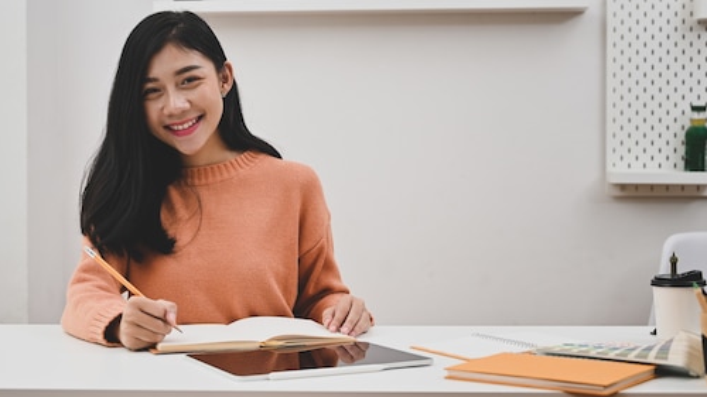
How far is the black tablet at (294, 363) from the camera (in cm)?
140.2
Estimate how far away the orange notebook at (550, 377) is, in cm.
127.8
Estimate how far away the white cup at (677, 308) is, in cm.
149.9
